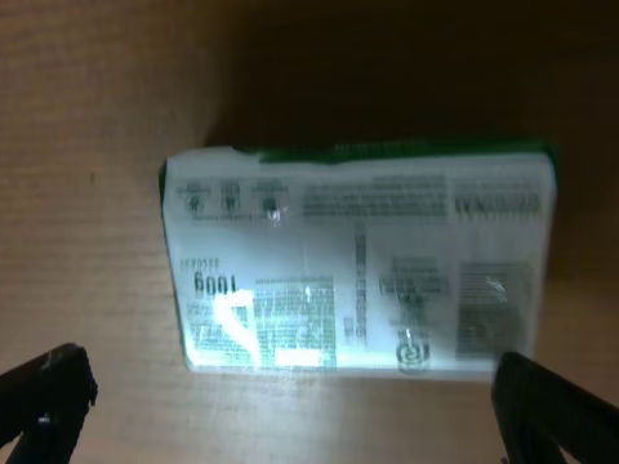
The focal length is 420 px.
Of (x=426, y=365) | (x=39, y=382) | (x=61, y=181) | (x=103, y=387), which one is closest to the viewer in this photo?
(x=39, y=382)

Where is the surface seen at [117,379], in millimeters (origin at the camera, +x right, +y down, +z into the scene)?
(-69, 53, 147)

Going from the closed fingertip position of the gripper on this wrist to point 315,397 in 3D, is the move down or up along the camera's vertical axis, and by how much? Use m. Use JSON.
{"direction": "down", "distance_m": 0.021}

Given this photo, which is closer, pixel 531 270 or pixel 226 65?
pixel 531 270

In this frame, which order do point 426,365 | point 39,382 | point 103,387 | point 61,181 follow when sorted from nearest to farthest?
point 39,382 < point 426,365 < point 61,181 < point 103,387

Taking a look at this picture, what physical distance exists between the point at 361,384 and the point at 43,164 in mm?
123

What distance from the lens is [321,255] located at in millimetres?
95

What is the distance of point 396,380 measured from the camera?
0.136 meters

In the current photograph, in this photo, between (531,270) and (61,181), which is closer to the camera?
(531,270)

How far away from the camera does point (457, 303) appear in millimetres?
95

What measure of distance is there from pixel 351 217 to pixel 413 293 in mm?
22

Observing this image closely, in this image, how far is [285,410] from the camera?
143 millimetres

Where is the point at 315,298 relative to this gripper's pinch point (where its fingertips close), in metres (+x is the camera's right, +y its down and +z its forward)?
(0.007, -0.019, 0.004)

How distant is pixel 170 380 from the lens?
14.4 cm

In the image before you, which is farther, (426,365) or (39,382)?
(426,365)

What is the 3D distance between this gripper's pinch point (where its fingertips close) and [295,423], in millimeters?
59

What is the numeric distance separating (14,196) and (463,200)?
13.4cm

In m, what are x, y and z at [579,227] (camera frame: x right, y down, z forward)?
(0.073, -0.001, 0.116)

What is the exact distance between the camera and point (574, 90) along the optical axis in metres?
0.107

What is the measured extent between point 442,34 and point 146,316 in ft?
0.399

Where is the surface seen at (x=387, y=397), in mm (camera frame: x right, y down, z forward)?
(25, 54, 138)

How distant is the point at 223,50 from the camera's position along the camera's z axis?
0.364 ft

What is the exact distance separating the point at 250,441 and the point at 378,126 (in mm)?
116

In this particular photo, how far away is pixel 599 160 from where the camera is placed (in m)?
0.111

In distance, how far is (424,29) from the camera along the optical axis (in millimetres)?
105

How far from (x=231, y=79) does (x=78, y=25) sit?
46 mm

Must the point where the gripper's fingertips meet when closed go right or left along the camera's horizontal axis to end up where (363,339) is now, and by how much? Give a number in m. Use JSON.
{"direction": "right", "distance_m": 0.018}
